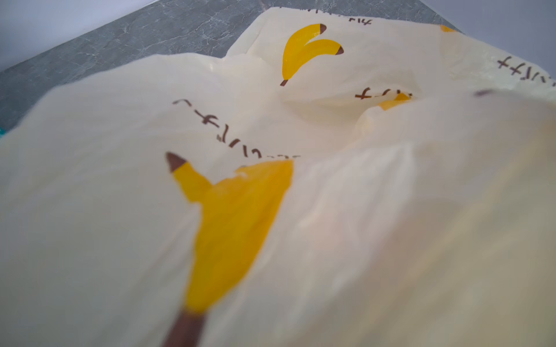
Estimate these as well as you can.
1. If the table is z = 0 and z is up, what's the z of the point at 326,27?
About 105 mm.
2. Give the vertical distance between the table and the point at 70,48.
About 0 mm.
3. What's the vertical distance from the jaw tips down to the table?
About 104 mm.
